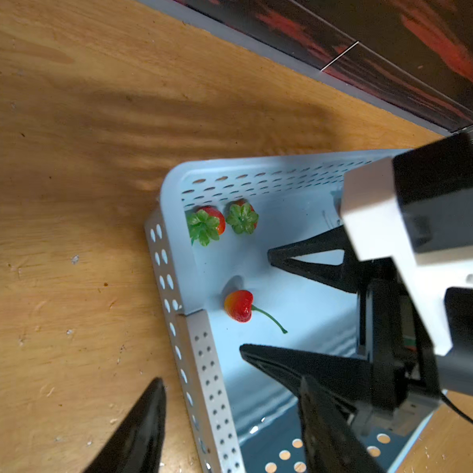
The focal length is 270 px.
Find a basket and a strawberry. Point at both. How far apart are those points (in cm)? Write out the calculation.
Basket: pixel (240, 406), depth ≈ 22.1 cm
Strawberry: pixel (206, 222), depth ≈ 20.9 cm
Gap in the image plane ≈ 14.6 cm
Depth gap = 22.1 - 20.9 = 1.2 cm
Distance = sqrt(gap in the image plane^2 + depth gap^2) = sqrt(14.6^2 + 1.2^2) = 14.6 cm
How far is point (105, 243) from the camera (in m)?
0.184
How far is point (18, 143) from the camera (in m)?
0.166
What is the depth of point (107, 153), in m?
0.195
